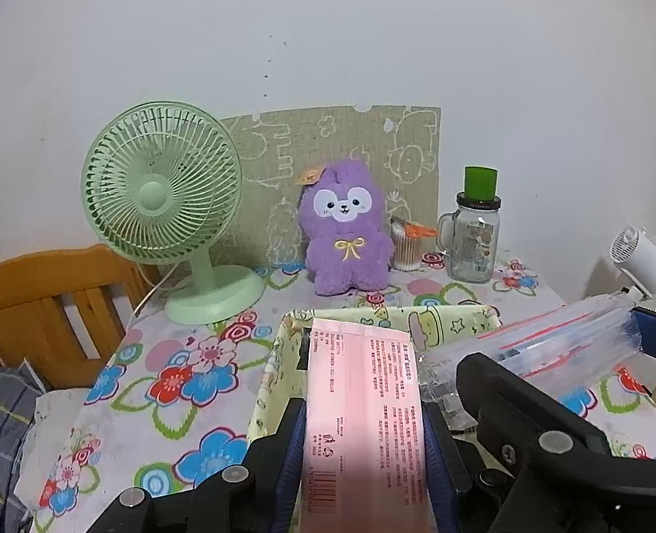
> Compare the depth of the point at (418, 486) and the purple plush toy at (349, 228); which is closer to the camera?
point at (418, 486)
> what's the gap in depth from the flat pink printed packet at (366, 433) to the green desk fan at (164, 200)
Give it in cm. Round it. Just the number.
28
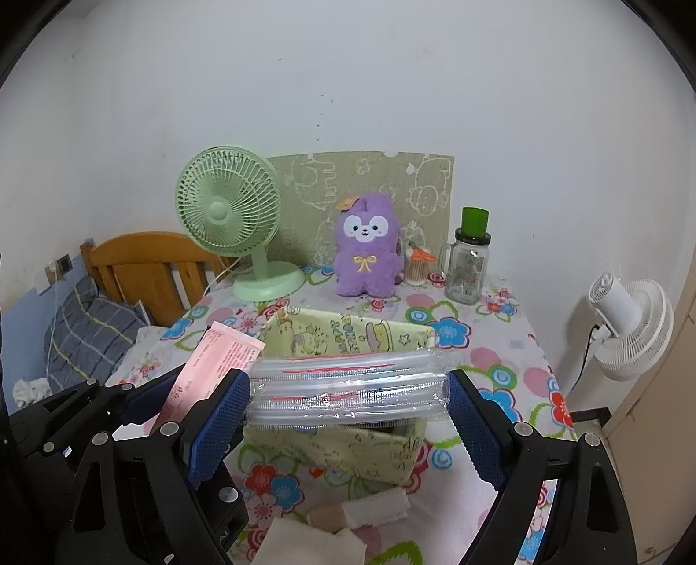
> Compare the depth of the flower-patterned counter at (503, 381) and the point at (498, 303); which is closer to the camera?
flower-patterned counter at (503, 381)
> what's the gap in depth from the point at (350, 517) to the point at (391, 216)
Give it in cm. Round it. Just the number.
38
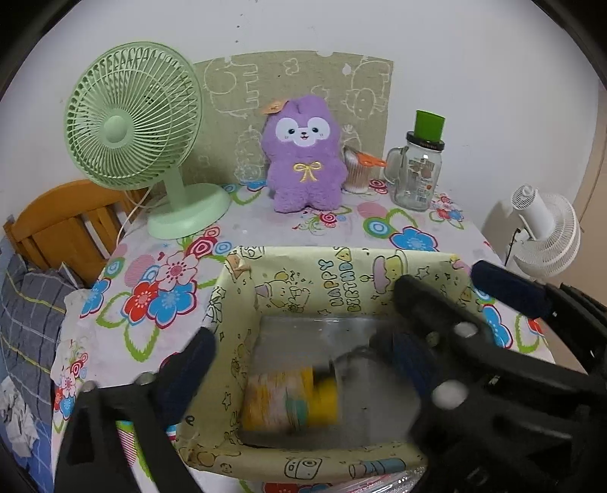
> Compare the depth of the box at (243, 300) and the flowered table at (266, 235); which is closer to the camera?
box
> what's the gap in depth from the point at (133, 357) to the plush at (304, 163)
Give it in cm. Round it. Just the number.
15
